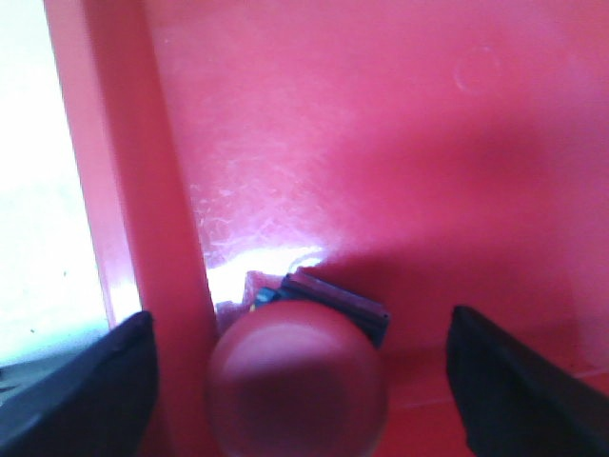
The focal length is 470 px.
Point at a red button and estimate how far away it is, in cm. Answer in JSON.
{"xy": [298, 376], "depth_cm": 9.7}
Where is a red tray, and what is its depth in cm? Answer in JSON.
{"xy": [400, 144], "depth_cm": 17.4}
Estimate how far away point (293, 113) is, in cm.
18.0
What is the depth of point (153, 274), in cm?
15.9
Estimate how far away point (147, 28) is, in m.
0.18
